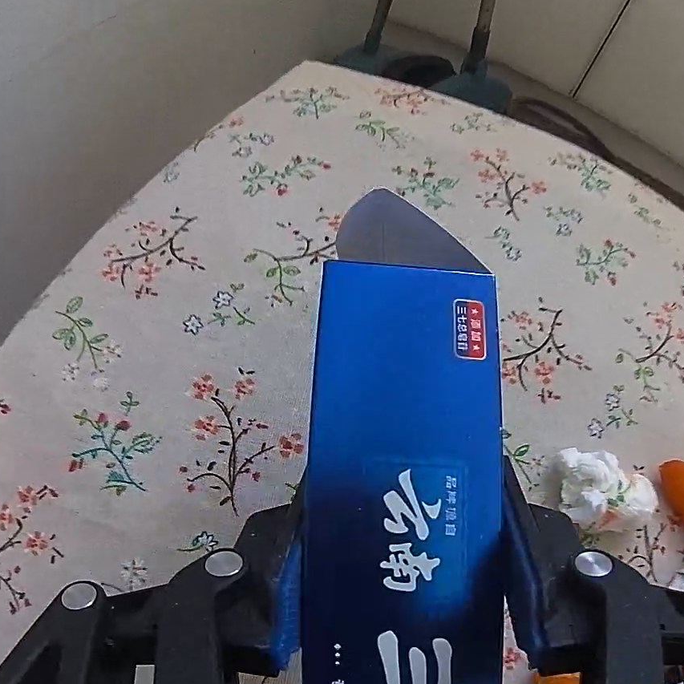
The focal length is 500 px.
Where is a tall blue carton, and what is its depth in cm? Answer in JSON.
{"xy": [401, 573], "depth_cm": 8.7}
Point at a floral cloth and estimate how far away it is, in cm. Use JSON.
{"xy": [142, 410], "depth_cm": 18.4}
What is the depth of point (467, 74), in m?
0.617
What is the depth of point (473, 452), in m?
0.097
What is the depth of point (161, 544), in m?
0.162
